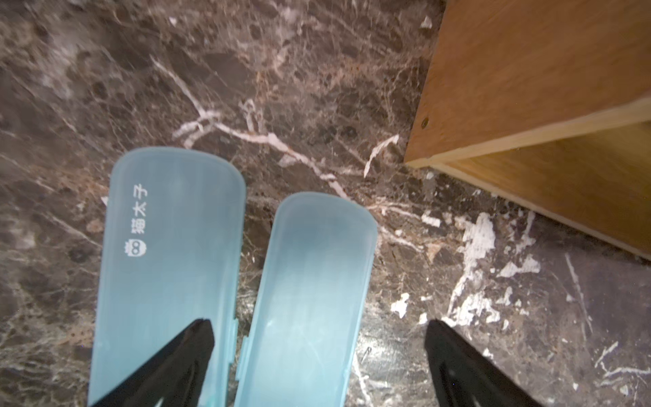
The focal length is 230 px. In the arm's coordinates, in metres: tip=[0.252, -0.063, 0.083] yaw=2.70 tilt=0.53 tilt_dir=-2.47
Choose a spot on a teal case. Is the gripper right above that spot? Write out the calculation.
Teal case: pixel (170, 259)
Where the gripper would land: (296, 284)
Offset right in the picture ≈ -0.075 m
Offset up in the picture ≈ 0.020 m
Picture right, in the arm's axes = (cos(yaw), sin(yaw)) = (cos(2.70), sin(2.70)) = (-0.904, 0.427)
Picture up, in the arm's axes = (-sin(yaw), cos(yaw)) = (-0.427, -0.904)
Move = offset right · picture right + offset up · picture up = -0.075 · (-0.904, 0.427) + 0.020 · (-0.427, -0.904) = (0.059, -0.050) m
Target = tip + move = (0.252, -0.063) + (0.059, -0.050) = (0.311, -0.113) m
Length of the move = √(0.059² + (-0.050)²) = 0.077 m
Lined up (within 0.02 m)? 0.077 ≥ 0.02, so no
